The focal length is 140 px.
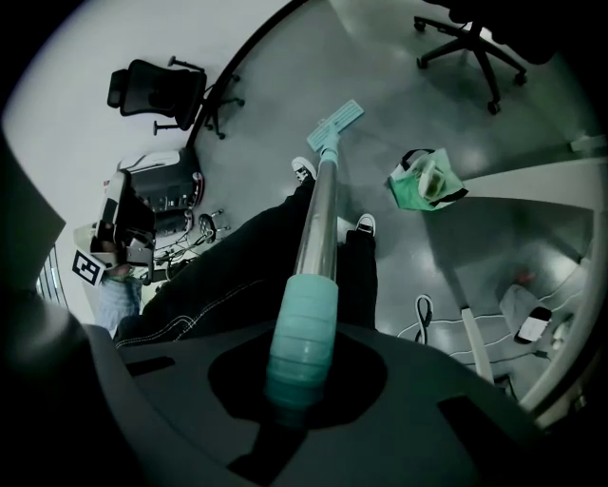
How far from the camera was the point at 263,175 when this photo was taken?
1030mm

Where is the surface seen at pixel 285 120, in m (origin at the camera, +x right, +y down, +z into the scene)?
(-0.125, -0.848, 0.796)

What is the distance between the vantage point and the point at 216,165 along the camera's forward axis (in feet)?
4.359

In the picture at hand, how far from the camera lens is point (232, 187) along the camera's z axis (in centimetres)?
127.2

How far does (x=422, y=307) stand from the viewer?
2.233ft

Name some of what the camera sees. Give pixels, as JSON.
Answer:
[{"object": "handle", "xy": [317, 209]}]

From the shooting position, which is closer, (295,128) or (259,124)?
(295,128)

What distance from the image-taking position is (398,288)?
744 mm

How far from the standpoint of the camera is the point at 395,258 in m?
0.714

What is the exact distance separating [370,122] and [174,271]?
2.649 meters

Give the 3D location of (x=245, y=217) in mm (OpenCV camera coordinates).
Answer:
(-549, -257, 1286)

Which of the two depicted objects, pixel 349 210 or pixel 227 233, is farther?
pixel 227 233

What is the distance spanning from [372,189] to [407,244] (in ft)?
1.123

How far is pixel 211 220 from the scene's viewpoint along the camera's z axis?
1.345 meters

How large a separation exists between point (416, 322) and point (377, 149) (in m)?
1.053

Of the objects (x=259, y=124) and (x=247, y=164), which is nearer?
(x=259, y=124)

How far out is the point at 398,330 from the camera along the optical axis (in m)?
0.801

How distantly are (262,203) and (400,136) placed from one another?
101.8 cm
